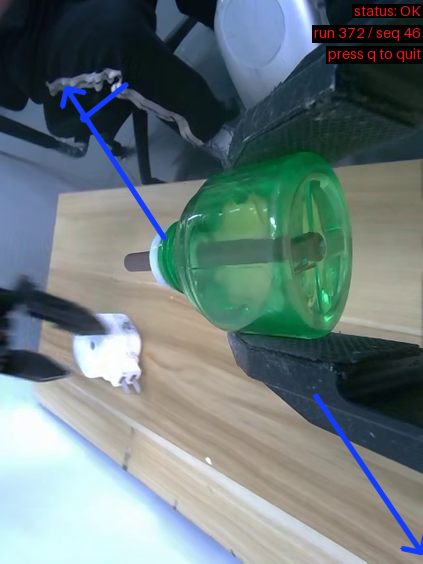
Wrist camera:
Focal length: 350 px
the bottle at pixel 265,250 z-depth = 7.2 centimeters.
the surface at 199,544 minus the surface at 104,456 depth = -12.4 centimeters.
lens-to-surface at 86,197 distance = 44.6 centimeters.
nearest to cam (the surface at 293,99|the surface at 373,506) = The surface at 293,99.
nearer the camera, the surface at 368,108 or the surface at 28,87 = The surface at 368,108.
